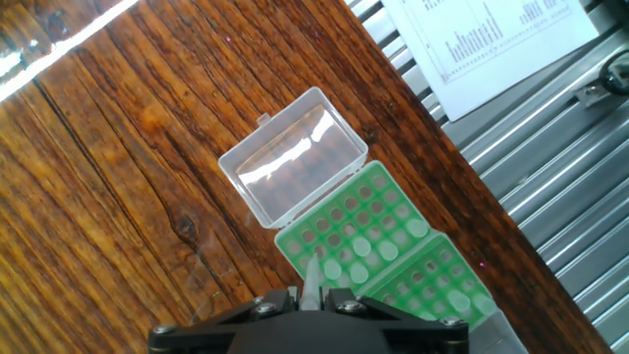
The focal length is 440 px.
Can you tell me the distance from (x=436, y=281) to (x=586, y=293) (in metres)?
0.28

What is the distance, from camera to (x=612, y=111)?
1.797 ft

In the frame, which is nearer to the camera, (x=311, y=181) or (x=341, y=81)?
(x=311, y=181)

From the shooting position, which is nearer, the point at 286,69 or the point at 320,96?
the point at 320,96

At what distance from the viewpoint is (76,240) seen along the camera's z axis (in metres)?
0.52

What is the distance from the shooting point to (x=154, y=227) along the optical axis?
0.52 meters

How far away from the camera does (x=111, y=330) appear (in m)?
0.52

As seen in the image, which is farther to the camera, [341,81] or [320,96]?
[341,81]

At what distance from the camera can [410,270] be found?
1.304 feet

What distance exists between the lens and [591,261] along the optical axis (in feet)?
1.81

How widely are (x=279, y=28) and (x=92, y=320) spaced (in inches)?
16.02

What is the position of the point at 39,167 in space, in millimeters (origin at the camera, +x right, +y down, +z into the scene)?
(-322, -6, 517)

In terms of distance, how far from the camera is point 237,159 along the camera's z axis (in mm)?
442

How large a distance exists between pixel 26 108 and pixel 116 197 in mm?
144

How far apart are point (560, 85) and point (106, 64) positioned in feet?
1.77

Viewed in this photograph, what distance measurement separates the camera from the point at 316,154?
1.539 feet

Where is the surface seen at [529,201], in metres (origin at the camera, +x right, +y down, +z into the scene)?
(0.258, 0.034, 0.544)
